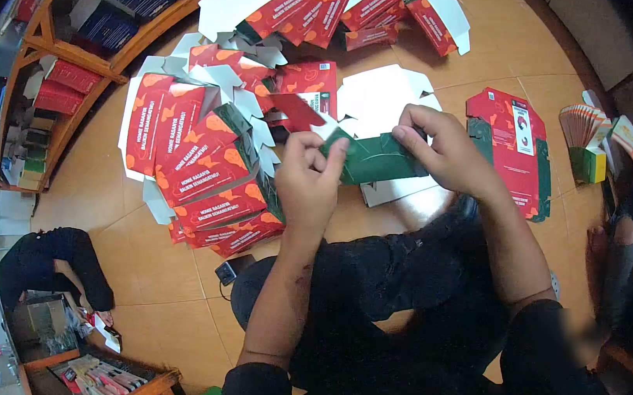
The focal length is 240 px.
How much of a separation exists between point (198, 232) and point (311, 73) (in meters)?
0.44

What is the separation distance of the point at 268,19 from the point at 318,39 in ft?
0.42

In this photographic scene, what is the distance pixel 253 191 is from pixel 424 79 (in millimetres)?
537

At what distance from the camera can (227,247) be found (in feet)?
1.52

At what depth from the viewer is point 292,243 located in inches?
11.20

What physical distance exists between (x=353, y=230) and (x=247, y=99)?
0.38m

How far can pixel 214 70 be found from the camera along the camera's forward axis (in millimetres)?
384

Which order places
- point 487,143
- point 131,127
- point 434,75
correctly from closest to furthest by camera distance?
1. point 131,127
2. point 487,143
3. point 434,75

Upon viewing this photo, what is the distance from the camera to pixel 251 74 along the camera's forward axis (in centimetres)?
40.2

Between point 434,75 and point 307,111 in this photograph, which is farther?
point 434,75

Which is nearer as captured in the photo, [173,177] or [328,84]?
[173,177]

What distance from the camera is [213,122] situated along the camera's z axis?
32.0cm

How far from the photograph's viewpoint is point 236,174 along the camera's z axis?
14.27 inches

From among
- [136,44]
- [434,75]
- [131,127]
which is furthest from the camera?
[136,44]

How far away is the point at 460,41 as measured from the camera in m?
0.54

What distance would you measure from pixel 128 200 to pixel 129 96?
63.9cm

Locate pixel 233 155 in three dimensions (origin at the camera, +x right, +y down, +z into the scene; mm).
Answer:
(-126, -65, 347)

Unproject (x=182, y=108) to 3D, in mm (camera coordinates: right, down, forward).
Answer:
(-203, -140, 307)

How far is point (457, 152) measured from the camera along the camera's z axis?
21.5cm

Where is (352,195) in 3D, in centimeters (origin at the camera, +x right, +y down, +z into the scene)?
(8.7, -0.5, 58.4)

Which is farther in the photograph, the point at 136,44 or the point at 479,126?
the point at 136,44

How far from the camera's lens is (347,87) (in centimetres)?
60.2

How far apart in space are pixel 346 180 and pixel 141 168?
0.33m
